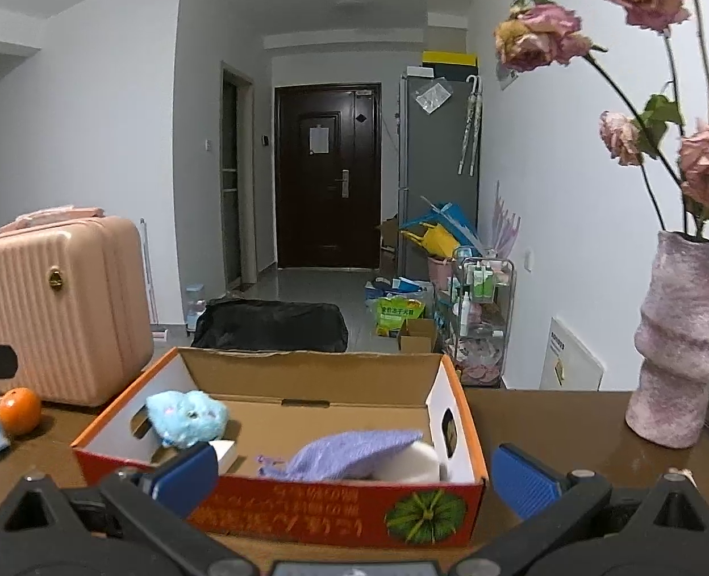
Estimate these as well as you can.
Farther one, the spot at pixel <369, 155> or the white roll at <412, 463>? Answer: The spot at pixel <369, 155>.
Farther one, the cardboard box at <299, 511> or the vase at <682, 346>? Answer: The vase.
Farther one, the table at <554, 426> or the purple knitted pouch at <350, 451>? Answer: The table.
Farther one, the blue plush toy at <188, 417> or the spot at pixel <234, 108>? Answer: The spot at pixel <234, 108>.
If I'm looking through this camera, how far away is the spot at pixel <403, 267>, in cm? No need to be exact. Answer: 305 centimeters.
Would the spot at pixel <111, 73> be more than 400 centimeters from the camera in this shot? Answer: No.
